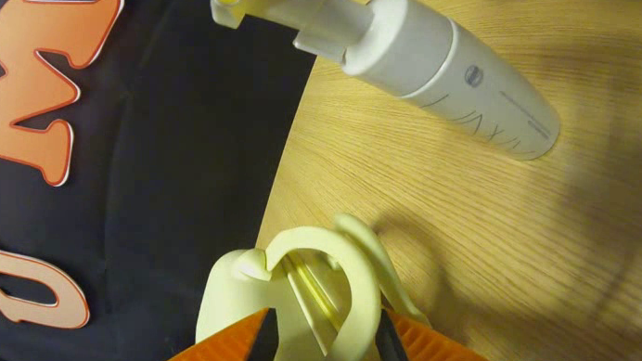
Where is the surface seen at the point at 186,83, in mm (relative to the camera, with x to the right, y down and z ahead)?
(-230, -190, 447)

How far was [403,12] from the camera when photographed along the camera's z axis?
7.3 cm

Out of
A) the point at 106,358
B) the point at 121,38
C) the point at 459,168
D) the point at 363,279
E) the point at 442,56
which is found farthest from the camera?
the point at 106,358

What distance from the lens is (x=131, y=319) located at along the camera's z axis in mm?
500

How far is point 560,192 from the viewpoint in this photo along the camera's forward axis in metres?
0.114

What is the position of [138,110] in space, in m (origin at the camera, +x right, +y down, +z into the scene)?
(-0.312, -0.139, 0.429)

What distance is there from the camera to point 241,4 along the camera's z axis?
2.56 inches

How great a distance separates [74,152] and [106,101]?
120 mm

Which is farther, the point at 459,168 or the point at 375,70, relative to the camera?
the point at 459,168

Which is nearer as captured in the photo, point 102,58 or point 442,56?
point 442,56

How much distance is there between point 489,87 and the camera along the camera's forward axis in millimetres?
92

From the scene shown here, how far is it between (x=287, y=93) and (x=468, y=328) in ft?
1.654

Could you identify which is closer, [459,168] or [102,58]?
[459,168]

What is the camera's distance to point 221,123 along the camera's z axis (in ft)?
1.667

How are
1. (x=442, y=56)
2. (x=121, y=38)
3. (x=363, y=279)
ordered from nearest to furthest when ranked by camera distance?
(x=442, y=56), (x=363, y=279), (x=121, y=38)

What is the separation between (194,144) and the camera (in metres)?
0.501

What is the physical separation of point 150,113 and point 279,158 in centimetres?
25.9

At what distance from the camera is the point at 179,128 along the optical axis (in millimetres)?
480

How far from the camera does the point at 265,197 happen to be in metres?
0.567

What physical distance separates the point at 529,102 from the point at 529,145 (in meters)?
0.029

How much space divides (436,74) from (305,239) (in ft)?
0.354

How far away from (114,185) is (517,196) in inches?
22.86

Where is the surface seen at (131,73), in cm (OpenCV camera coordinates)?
(-31.2, -20.4, 38.9)
